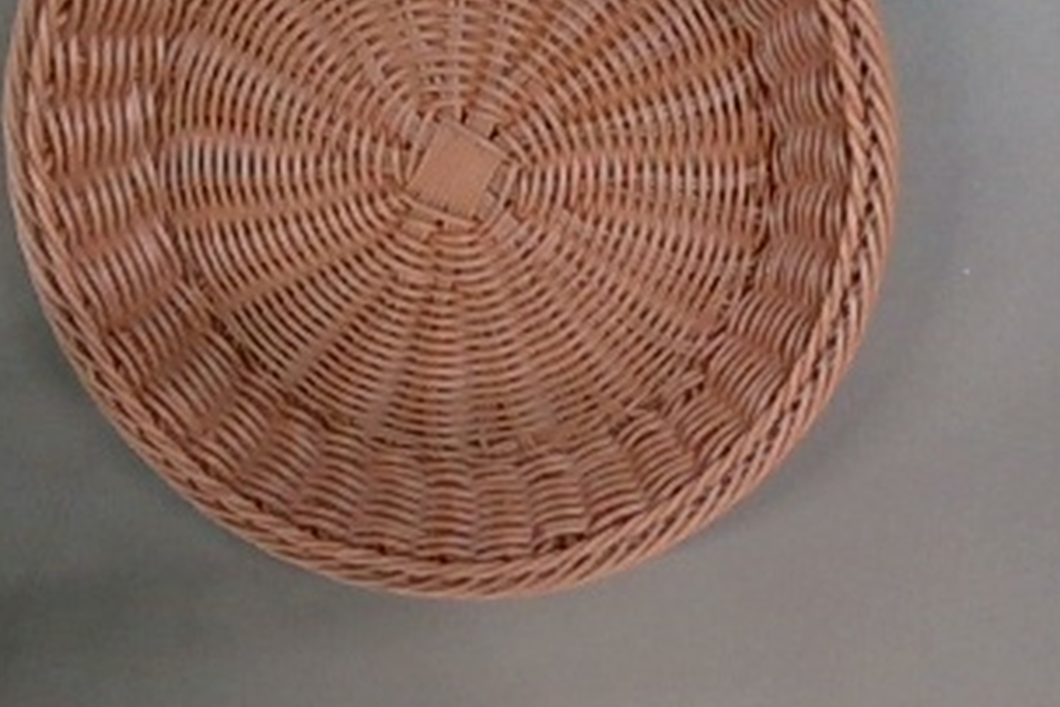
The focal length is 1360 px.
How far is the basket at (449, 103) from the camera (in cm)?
44.3
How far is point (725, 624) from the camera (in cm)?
55.6
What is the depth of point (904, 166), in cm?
48.6
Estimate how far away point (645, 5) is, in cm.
45.6
